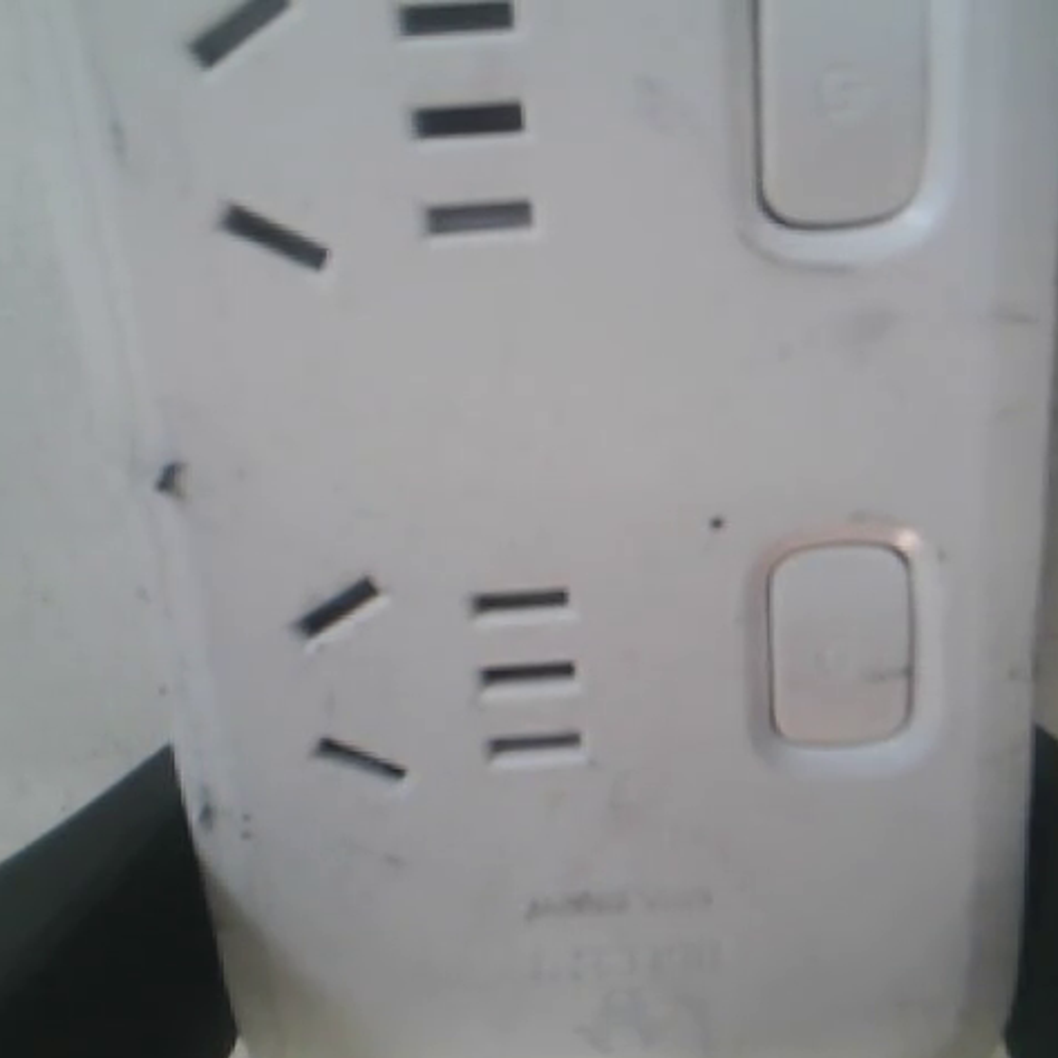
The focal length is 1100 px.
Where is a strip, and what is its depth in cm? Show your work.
Position in the image: (607, 428)
Opposite edges: (144, 536), (1043, 536)
Apparent size = 1043 - 144 = 899 px
Actual size ≈ 6.0 cm
Distance = focal length · actual size / apparent size = 1100 · 6.0 / 899 = 7.3 cm
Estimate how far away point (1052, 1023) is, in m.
0.087
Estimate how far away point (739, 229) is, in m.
0.067
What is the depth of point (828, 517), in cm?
7.3
